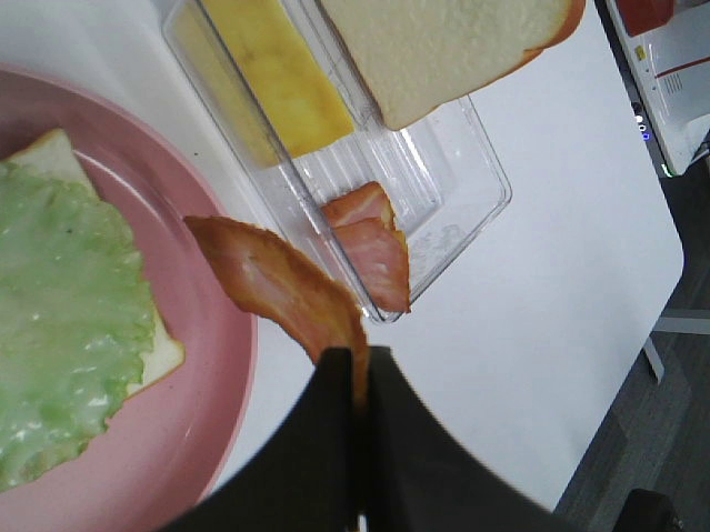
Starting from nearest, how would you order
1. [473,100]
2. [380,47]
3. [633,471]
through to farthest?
[380,47] → [473,100] → [633,471]

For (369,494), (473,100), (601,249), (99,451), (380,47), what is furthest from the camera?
(601,249)

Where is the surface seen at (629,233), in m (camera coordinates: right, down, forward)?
(0.256, -0.030, 0.516)

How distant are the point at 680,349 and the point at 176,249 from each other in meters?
2.281

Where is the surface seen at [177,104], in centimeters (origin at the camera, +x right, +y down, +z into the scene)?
(-8.6, -7.8, 26.3)

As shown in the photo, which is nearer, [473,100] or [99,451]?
[99,451]

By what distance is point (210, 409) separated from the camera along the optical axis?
0.252 meters

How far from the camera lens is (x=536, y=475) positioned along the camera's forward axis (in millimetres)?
420

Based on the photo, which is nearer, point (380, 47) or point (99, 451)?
point (99, 451)

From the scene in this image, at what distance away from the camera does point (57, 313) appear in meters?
0.205

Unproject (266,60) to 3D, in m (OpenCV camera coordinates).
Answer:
(-0.036, -0.083, 0.218)

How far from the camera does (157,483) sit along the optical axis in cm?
24.1

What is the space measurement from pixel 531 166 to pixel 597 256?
11.2cm

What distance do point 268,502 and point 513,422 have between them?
37.3 centimetres

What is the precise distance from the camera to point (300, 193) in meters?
0.248

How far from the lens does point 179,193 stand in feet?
0.787

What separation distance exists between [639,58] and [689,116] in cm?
26.8

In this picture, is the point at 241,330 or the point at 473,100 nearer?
the point at 241,330

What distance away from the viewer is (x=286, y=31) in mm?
206

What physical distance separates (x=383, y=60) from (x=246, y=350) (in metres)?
0.176

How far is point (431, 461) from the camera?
0.076 m

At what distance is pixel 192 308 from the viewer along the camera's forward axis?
254 mm

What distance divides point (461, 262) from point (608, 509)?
68.29 inches
